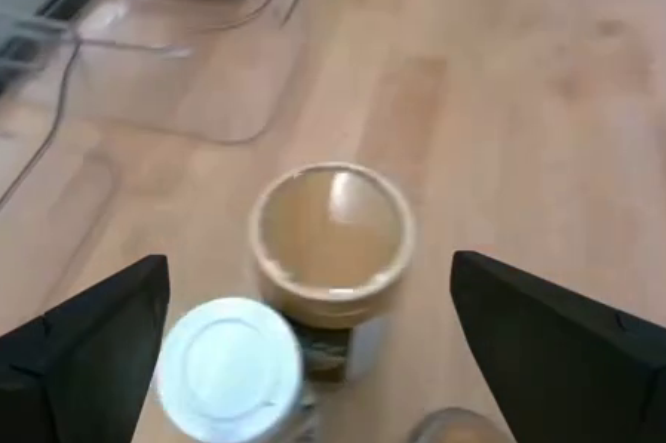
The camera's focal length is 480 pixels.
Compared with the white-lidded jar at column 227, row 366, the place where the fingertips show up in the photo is higher.
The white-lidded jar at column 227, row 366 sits 2.1in from the gripper's fingertips.
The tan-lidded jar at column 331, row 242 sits 2.7in from the gripper's fingertips.
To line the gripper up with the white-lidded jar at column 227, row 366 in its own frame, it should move 0.8in left and 1.8in down.
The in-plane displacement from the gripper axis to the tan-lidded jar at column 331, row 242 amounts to 0.6in right and 1.0in down.
